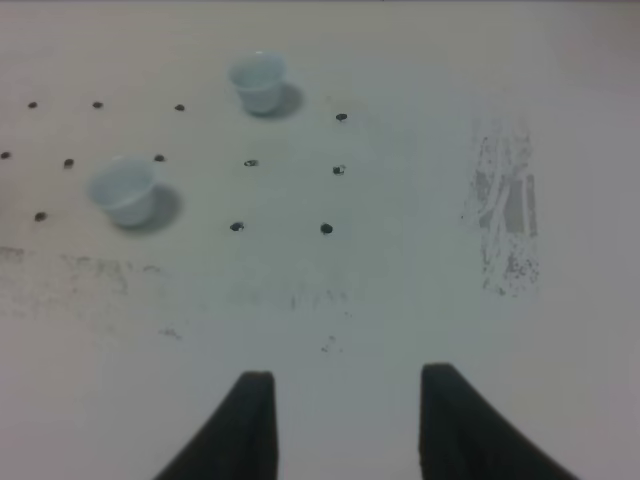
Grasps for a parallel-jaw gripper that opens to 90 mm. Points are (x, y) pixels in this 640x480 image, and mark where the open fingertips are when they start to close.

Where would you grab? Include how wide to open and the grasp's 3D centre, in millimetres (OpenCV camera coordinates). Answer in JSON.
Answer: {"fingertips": [[84, 225], [175, 186]], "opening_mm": 77, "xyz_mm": [-152, -31, 489]}

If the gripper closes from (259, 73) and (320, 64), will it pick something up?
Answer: No

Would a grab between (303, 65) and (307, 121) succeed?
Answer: No

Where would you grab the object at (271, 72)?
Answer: [[222, 102], [300, 88]]

